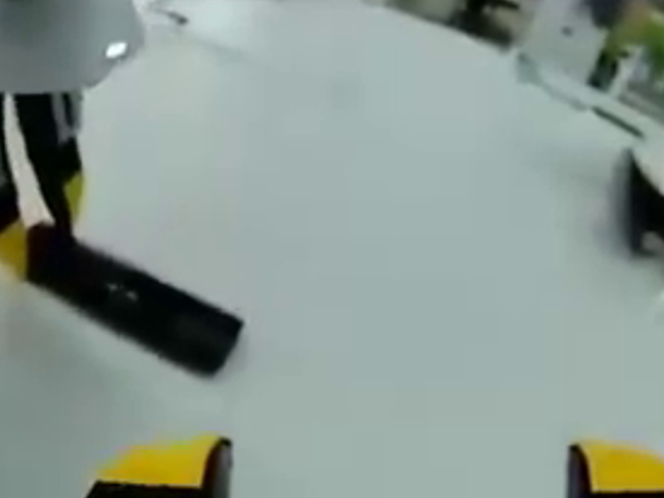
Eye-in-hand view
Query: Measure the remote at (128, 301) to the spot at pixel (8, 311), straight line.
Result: 2.9 in
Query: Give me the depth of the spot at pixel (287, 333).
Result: 11.3 in
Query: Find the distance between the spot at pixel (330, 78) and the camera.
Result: 24.2 in
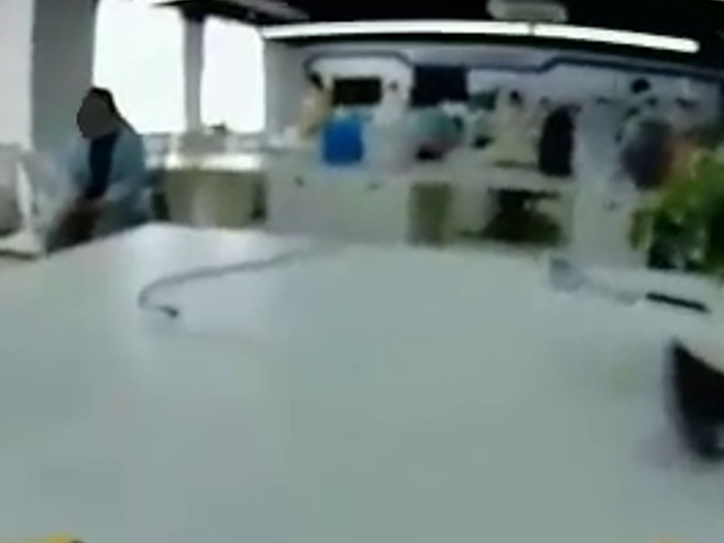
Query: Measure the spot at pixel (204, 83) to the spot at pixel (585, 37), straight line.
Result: 141.5 in
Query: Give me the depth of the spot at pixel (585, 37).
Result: 189.7 in
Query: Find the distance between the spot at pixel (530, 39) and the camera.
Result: 193.2 in
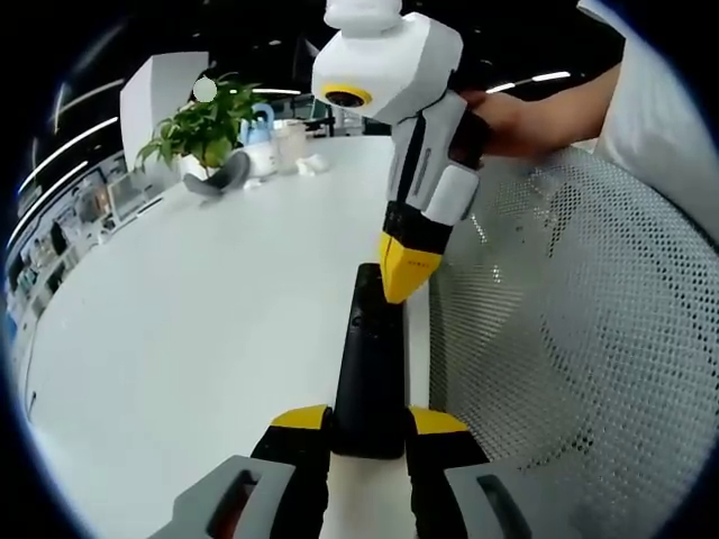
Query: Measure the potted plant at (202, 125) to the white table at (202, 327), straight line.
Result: 20.8 in
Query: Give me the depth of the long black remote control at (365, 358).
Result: 5.4 in
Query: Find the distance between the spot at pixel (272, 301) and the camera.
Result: 7.5 in
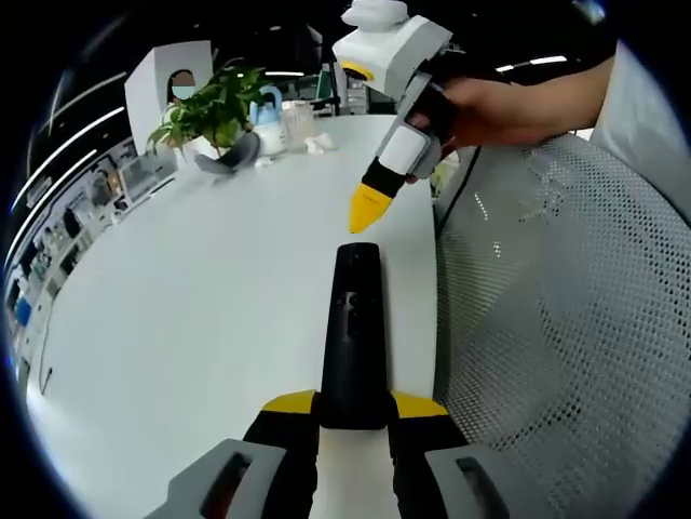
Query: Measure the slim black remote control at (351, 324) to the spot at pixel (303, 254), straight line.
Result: 4.5 in
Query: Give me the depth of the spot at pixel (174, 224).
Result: 12.5 in
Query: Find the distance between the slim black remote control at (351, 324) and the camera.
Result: 5.1 in
